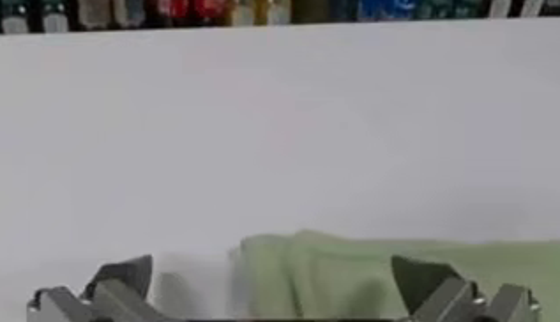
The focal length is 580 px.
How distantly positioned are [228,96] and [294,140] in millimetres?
52

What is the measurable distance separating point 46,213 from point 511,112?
26.2 centimetres

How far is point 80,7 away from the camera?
3.503 feet

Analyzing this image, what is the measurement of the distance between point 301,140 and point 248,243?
0.256 feet

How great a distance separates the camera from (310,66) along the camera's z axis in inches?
14.45

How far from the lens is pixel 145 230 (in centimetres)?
25.3

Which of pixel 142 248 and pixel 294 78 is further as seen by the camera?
pixel 294 78

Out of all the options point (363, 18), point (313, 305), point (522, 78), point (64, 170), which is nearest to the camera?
point (313, 305)

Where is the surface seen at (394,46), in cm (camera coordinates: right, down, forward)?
(7.6, -7.7, 39.2)

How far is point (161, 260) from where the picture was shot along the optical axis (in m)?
0.241

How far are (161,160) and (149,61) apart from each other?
9.3cm

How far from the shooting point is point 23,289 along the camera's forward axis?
8.78 inches

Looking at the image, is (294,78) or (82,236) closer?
(82,236)

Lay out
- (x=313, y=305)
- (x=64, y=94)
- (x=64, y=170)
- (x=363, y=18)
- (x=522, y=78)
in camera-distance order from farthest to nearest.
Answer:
(x=363, y=18) > (x=522, y=78) > (x=64, y=94) > (x=64, y=170) > (x=313, y=305)

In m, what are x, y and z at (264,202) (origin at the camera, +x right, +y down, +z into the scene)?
(-0.008, 0.019, 0.274)

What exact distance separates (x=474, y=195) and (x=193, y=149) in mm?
141

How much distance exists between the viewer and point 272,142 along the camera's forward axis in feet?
1.014

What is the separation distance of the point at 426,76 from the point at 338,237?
15.3 centimetres

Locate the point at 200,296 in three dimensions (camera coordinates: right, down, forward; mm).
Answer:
(-32, 53, 230)

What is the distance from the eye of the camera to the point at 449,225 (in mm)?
275

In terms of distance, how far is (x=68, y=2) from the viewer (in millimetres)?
1073

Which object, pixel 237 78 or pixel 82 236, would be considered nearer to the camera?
pixel 82 236

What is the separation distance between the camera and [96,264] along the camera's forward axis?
0.776 feet
